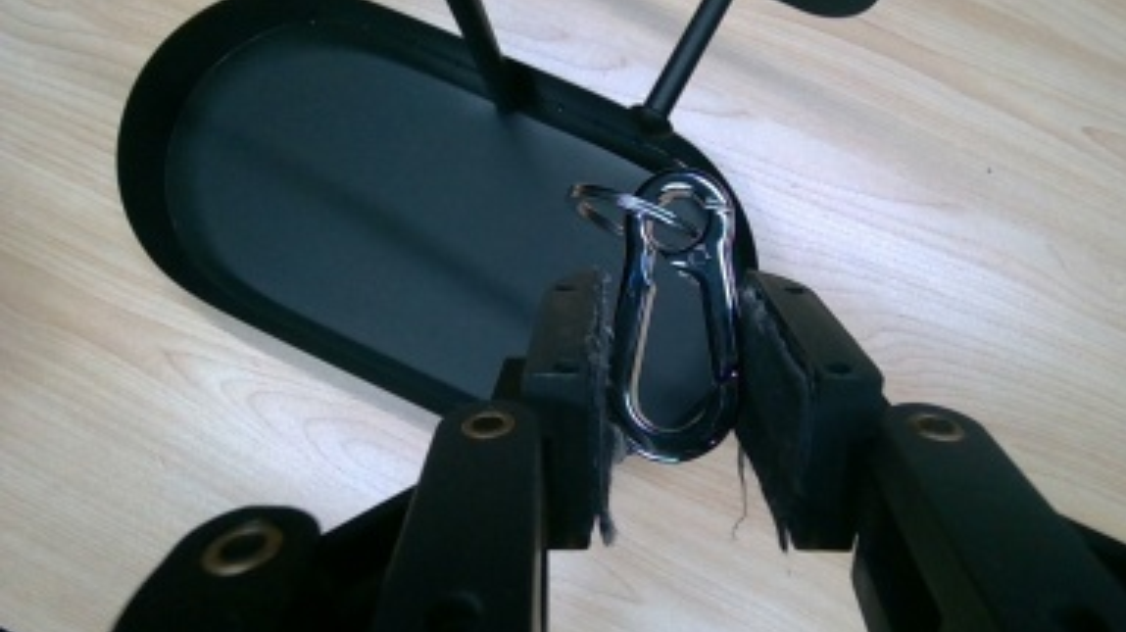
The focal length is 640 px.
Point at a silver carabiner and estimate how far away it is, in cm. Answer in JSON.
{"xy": [668, 442], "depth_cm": 10.0}
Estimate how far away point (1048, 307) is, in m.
0.299
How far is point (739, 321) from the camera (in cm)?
10.5
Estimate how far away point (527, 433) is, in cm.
7.1
